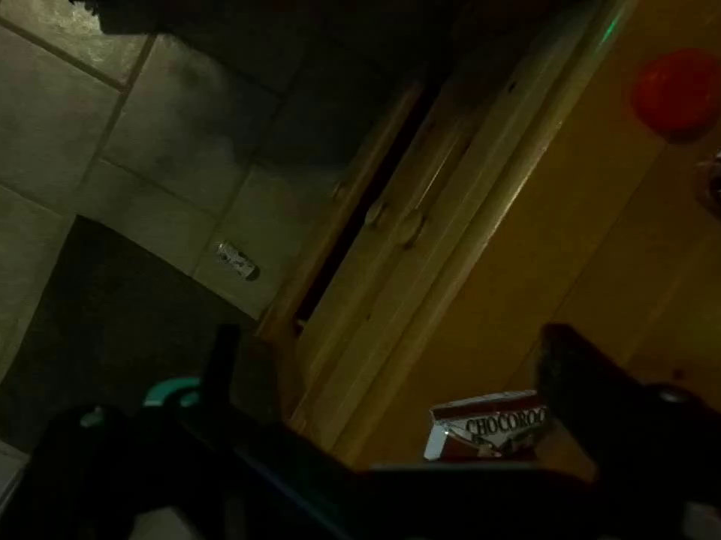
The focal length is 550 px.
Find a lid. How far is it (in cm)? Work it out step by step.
Pixel: (679, 90)
Endpoints: (671, 138), (684, 48)
Size in the image = sqrt((684 - 671)**2 + (138 - 48)**2) = 91 px
Physical size ~ 6.2 cm
Depth = focal length * physical size / size in the image = 550 * 6.2 / 91 = 37.5 cm
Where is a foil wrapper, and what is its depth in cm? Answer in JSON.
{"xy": [487, 427], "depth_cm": 41.1}
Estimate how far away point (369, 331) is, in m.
0.596
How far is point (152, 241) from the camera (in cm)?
133.7
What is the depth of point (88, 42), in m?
1.222
